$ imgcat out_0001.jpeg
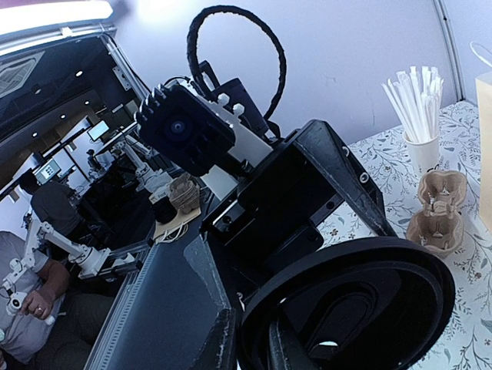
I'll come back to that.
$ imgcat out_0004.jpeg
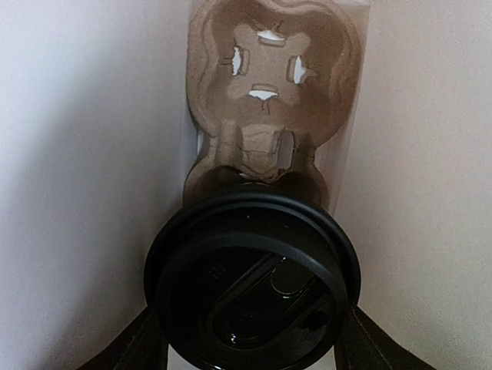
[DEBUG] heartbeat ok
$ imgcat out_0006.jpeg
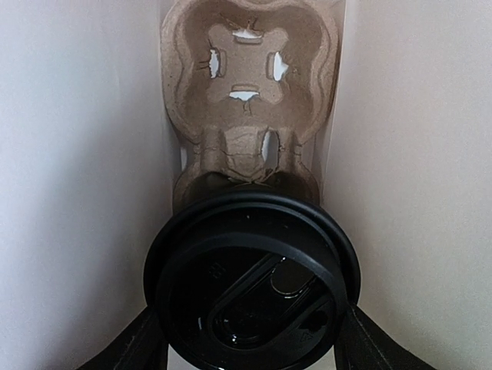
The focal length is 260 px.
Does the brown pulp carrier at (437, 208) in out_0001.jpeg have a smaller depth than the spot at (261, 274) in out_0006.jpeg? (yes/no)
No
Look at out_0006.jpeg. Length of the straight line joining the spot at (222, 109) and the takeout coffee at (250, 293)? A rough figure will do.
92 millimeters
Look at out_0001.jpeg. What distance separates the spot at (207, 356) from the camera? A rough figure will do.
61 millimeters
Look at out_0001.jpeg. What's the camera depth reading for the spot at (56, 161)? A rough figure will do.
2919 millimeters
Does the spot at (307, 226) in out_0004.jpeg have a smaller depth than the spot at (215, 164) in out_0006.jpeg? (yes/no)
Yes
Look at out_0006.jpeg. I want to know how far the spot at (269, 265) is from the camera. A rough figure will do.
84 millimeters
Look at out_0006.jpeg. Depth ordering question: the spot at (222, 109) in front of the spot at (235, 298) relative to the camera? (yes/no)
No
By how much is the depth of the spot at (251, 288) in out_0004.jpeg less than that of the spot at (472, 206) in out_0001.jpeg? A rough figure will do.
297 millimeters
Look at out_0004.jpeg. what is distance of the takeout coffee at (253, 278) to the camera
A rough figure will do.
87 millimeters
